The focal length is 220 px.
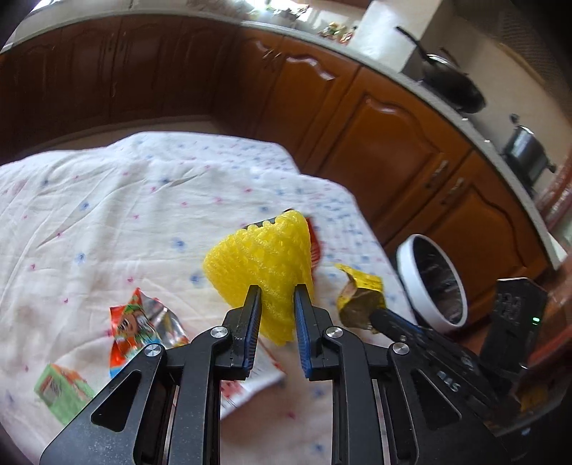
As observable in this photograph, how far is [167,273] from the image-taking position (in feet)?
0.62

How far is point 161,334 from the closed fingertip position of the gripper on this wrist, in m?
0.09

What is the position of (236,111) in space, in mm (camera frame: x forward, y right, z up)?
(1124, -227, 718)

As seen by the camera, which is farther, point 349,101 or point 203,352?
point 349,101

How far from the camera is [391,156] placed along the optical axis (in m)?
0.60

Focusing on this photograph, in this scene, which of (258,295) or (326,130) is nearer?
(258,295)

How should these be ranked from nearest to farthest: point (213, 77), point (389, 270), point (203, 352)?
point (203, 352) < point (389, 270) < point (213, 77)

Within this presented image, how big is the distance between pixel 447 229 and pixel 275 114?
858 millimetres

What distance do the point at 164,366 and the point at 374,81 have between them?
0.81 meters

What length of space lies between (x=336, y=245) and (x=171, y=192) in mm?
228

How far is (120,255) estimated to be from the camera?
0.17 metres

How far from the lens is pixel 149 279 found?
176 millimetres

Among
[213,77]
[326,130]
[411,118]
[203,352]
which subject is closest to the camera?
[203,352]

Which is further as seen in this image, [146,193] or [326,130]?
[326,130]

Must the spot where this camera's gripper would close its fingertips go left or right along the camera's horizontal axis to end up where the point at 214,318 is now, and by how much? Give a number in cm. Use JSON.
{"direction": "left", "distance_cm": 5.3}

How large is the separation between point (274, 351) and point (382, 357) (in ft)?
0.44

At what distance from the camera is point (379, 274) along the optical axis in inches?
11.40

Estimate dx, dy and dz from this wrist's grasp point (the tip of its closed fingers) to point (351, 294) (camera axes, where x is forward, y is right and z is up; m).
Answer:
(0.043, 0.064, -0.016)

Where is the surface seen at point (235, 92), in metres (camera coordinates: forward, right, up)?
(1.076, -0.229, 0.830)

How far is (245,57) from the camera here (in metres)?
0.93

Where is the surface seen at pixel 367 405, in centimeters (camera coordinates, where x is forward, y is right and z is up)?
(4.2, 2.5, -4.6)

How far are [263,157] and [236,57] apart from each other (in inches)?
39.91

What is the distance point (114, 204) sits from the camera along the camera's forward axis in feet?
0.66

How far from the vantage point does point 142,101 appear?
3.124ft

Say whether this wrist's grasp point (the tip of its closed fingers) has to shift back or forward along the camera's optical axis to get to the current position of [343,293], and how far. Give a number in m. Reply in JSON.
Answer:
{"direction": "forward", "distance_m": 0.054}

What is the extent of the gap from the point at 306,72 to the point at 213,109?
83.5 centimetres

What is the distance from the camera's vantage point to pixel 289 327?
12.0 centimetres
